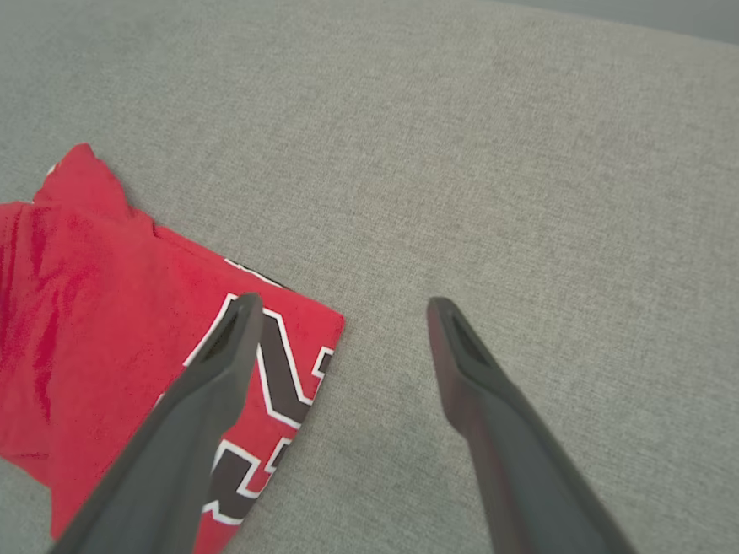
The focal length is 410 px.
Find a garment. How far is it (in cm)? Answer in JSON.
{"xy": [98, 298], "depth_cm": 21.7}
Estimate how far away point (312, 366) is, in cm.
20.3
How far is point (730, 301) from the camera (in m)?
0.191
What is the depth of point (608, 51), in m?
0.263
